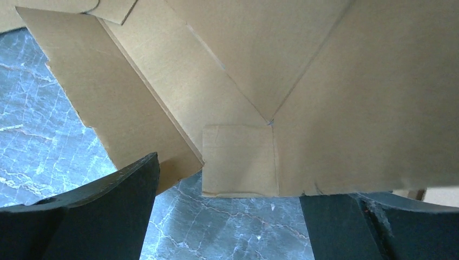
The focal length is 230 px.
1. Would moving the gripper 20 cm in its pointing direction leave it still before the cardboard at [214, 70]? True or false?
false
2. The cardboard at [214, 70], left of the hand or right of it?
left
